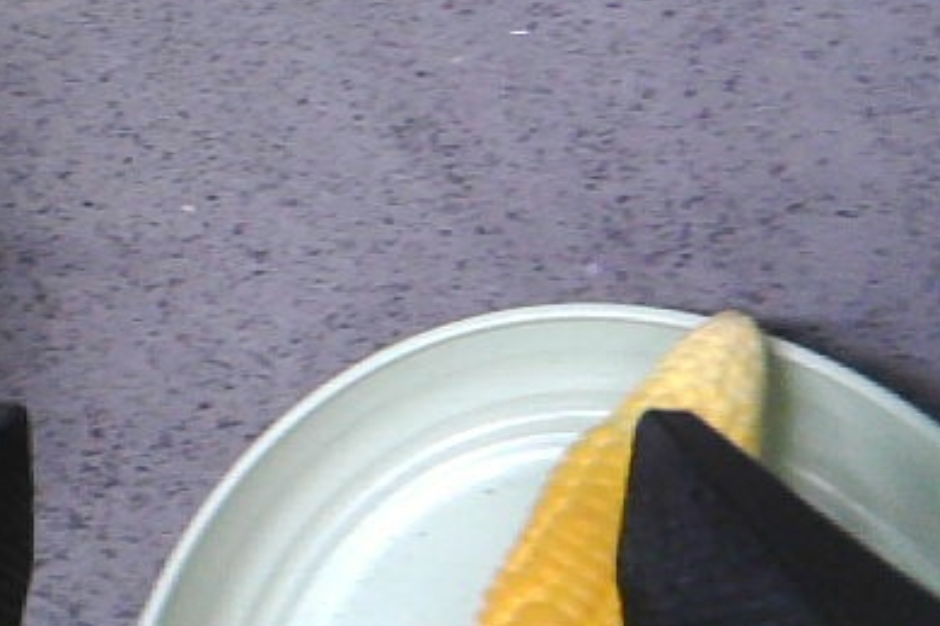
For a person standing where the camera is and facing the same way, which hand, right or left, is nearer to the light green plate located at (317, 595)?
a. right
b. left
b. left
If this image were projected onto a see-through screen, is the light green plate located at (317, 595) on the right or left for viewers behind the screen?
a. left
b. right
b. right
